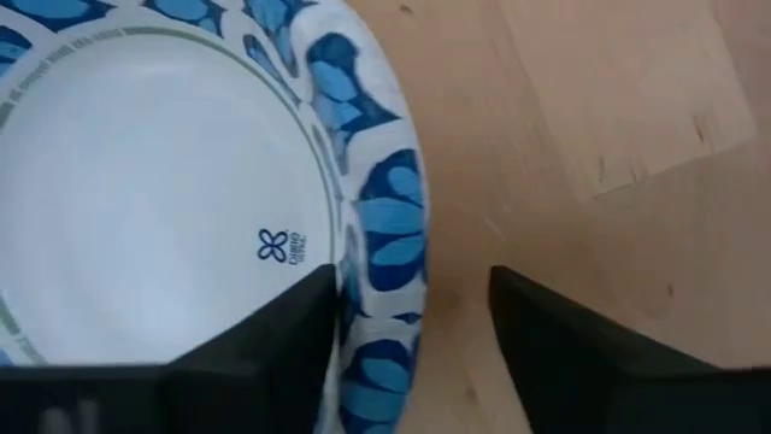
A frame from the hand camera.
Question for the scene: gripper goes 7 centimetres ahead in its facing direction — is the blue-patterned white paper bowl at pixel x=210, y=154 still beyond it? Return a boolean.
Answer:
false
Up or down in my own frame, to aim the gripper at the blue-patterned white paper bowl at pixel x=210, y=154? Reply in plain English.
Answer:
For pointing at the blue-patterned white paper bowl at pixel x=210, y=154, the required vertical shift in gripper coordinates is up.
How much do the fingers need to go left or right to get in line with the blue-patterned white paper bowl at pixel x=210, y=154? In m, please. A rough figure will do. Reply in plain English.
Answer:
The left-right offset of the blue-patterned white paper bowl at pixel x=210, y=154 with respect to the end effector is 0.07 metres left.
